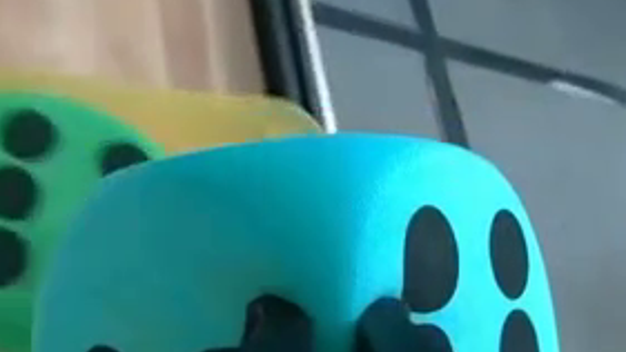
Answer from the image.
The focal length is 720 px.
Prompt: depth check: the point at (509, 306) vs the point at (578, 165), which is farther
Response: the point at (578, 165)

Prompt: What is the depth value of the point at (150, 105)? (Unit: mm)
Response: 255 mm

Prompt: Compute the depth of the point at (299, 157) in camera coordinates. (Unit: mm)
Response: 108 mm

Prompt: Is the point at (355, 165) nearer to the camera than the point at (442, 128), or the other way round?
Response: the point at (355, 165)

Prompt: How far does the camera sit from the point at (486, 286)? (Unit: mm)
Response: 125 mm

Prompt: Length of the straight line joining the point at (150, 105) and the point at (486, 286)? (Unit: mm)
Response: 162 mm

